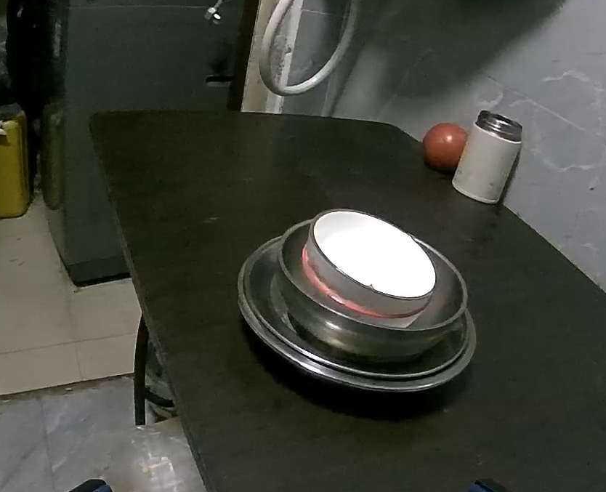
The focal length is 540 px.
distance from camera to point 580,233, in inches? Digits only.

22.0

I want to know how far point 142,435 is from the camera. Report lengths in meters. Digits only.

0.715

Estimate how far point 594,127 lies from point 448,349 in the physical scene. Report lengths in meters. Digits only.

0.375

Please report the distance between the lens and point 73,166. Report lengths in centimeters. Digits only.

130.5

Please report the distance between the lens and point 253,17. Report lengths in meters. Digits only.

0.996

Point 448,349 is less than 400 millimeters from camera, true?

yes

